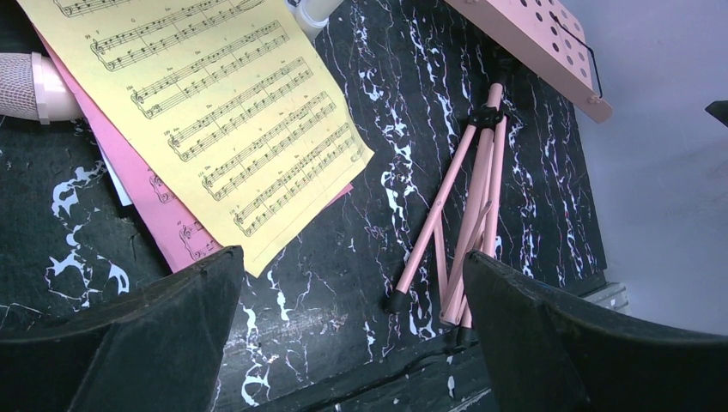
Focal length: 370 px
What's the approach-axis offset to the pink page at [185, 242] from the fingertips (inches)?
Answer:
3.5 inches
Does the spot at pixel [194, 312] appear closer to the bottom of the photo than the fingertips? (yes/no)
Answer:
Yes
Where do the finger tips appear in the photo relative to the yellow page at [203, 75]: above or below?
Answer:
Below
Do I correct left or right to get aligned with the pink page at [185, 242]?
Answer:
Left
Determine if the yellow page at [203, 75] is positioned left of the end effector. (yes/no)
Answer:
Yes
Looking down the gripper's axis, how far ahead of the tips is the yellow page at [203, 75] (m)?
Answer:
0.214 meters
